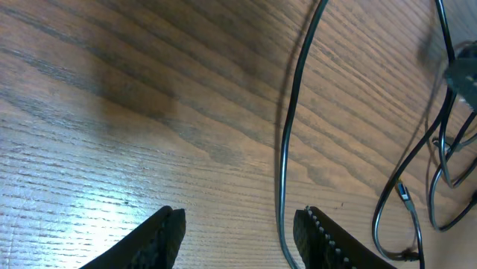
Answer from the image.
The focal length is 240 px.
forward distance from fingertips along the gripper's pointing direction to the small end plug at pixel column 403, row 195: 0.12 m
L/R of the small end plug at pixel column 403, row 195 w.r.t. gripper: right
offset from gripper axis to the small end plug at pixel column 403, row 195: right by 0.17 m; down by 0.09 m
